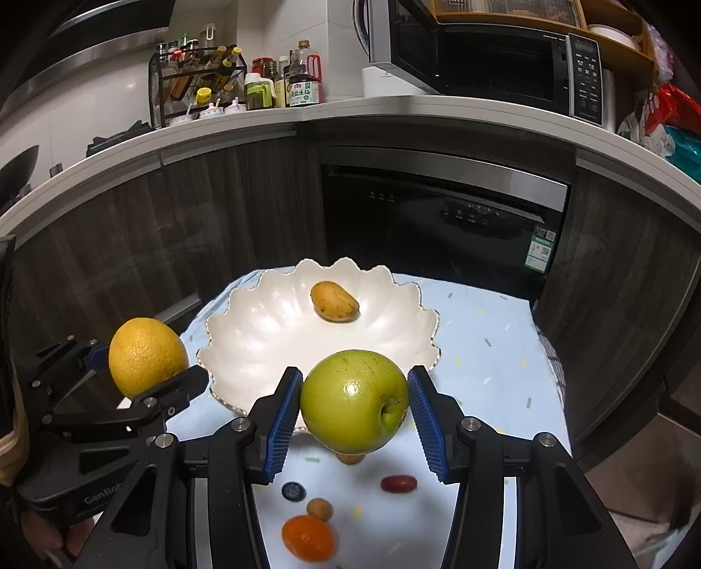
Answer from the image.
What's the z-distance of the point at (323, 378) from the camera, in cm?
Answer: approximately 10.2 cm
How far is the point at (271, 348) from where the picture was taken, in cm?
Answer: approximately 35.4 cm
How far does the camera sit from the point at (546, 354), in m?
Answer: approximately 0.308 m
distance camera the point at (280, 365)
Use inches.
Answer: approximately 13.0 in
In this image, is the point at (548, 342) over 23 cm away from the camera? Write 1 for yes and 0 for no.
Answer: 1
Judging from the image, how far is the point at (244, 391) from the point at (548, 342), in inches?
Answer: approximately 17.1 in
